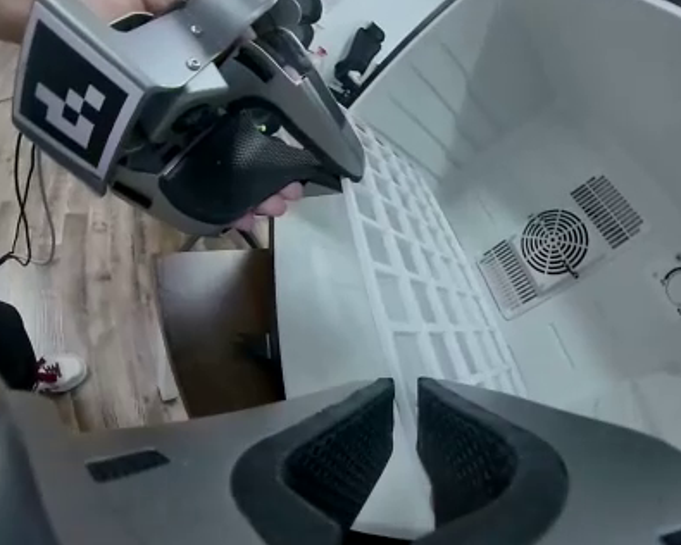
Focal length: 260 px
| round fan vent (x, y) | [554, 238] |
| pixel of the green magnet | no green magnet in view |
| point-to-point distance the spot at [511, 225]–the spot at [250, 145] | 30.4 centimeters |
